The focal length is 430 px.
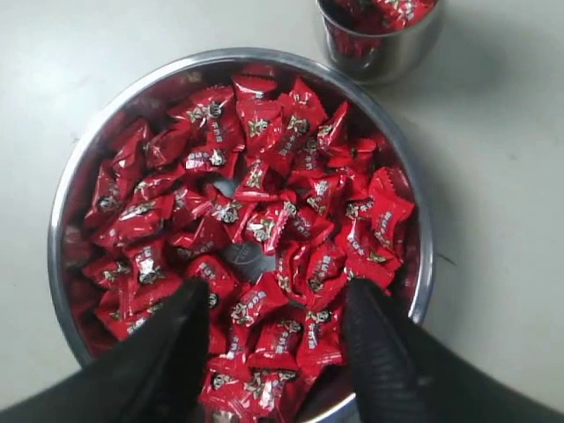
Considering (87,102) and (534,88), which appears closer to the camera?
(534,88)

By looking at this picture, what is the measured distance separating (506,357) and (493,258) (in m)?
0.06

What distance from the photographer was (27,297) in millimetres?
316

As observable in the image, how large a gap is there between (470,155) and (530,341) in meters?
0.11

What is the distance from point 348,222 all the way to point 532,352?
0.415ft

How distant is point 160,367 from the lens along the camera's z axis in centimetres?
7.4

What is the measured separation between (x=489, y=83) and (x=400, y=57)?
75 mm

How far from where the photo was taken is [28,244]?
12.61 inches

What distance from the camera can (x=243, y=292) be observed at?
10.68 inches

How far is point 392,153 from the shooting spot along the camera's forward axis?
9.66 inches

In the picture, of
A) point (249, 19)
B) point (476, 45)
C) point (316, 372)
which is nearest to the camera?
point (316, 372)

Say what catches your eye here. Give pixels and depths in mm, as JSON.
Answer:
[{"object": "cup", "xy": [387, 44], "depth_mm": 215}, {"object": "candies", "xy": [256, 219], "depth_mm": 270}]

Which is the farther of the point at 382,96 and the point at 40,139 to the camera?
the point at 40,139

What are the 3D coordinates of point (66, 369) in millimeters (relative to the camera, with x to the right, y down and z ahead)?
(-149, 123, 304)

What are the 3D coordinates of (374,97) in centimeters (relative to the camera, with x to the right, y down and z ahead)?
(6.1, -6.2, 28.3)

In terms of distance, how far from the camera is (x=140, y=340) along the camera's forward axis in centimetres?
8.3

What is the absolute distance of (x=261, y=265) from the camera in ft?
0.93

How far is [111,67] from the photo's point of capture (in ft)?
1.06
